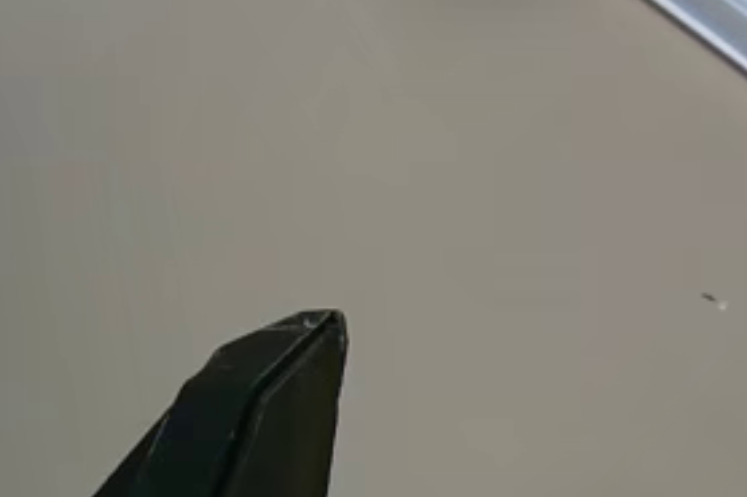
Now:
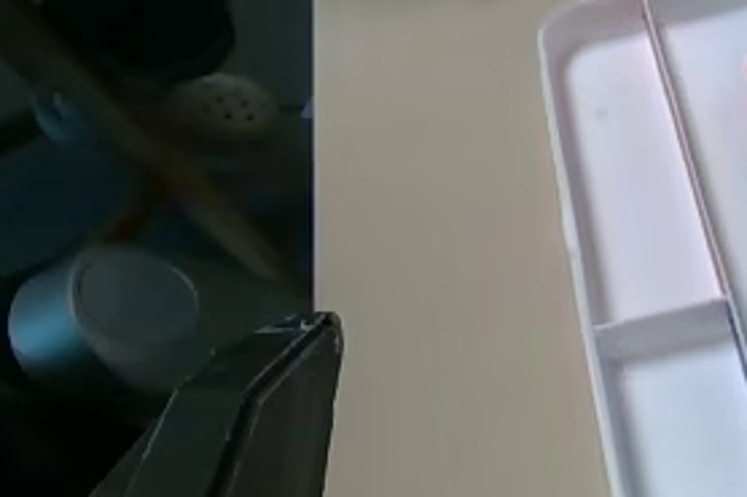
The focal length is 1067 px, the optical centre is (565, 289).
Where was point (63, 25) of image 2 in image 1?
out of view
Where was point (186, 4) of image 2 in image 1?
out of view
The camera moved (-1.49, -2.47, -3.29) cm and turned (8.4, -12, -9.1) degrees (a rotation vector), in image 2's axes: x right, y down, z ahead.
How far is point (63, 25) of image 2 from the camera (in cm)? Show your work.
Match in image 1: out of view, so can't triangulate
Depth ≈ 93.6 cm
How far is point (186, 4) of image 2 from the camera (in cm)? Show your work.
Match in image 1: out of view, so can't triangulate
Depth ≈ 92.9 cm
